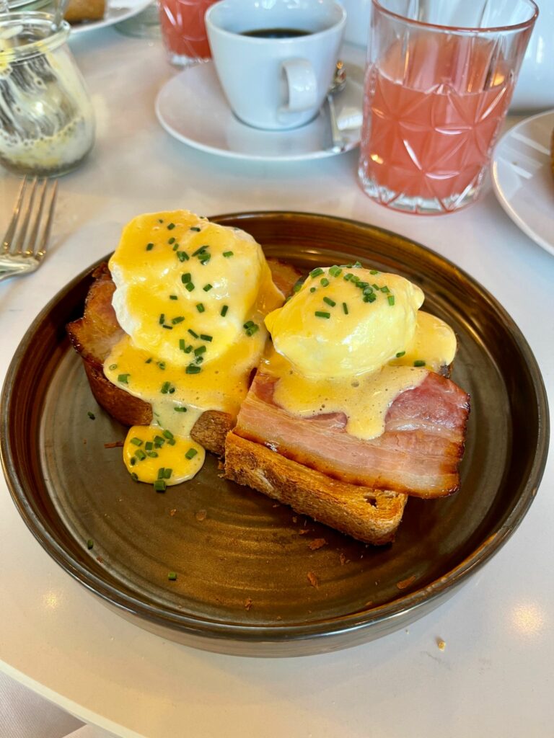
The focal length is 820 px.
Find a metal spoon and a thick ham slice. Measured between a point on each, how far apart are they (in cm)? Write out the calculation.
Metal spoon: at (332, 114), depth ≈ 53.8 cm
Thick ham slice: at (381, 457), depth ≈ 34.6 cm
Gap in the image plane ≈ 20.5 cm
Depth gap = 53.8 - 34.6 = 19.2 cm
Total distance = √(gap in the image plane² + depth gap²) = √(20.5² + 19.2²) = 28.1 cm
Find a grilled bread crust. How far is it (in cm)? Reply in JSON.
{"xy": [314, 492], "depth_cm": 34.2}
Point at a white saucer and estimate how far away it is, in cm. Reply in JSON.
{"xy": [239, 140], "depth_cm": 52.5}
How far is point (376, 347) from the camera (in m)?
0.344
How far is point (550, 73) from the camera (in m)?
0.532
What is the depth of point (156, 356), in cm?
37.4
